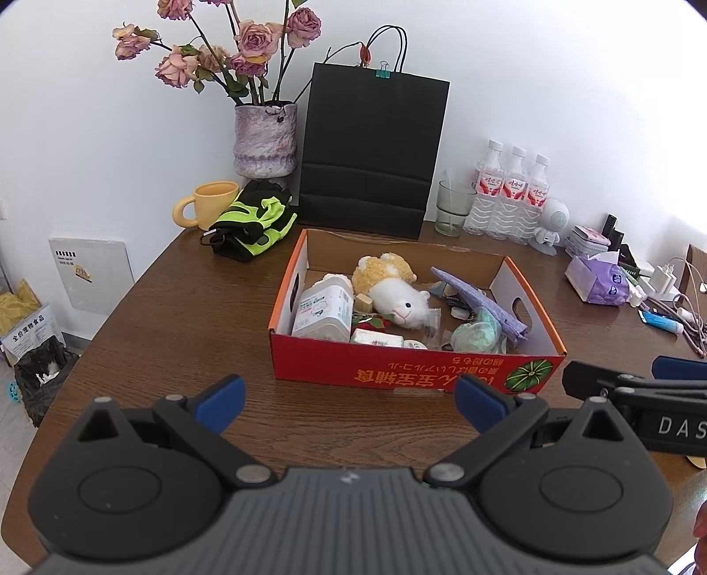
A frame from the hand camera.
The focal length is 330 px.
The bottle near <325, 312> — depth, in inches? Tell me briefly. The depth is 13.7 inches.
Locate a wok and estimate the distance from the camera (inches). I can't find the wok in this picture.
